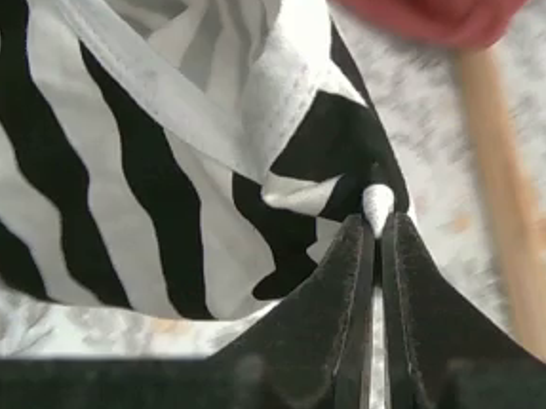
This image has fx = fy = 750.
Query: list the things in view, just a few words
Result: striped cloth, dark gripper, red item, tan stick, speckled surface
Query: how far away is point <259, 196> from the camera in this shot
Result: 17.0 centimeters
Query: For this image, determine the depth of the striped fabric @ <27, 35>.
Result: 21.4 centimeters
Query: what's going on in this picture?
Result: a dark gripper is at the edge of a black and white striped cloth lying on a pale speckled surface, with something red and a wooden-looking stick nearby.
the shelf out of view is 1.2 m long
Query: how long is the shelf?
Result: 1.2 m
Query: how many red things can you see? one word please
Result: one
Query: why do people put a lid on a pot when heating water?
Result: it keeps the heat in so the water boils faster.
